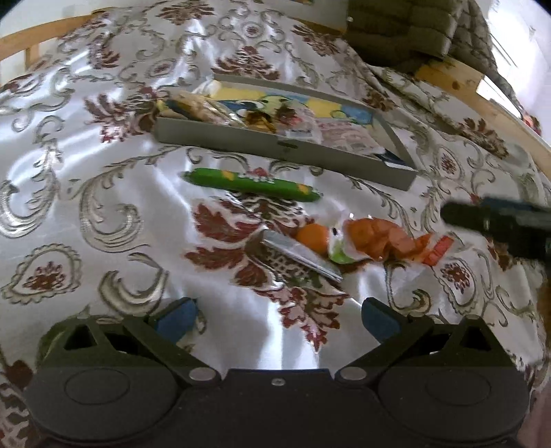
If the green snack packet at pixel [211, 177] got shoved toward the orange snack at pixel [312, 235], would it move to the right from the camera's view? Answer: Yes
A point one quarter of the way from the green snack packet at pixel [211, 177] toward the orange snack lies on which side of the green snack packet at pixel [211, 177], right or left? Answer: Right
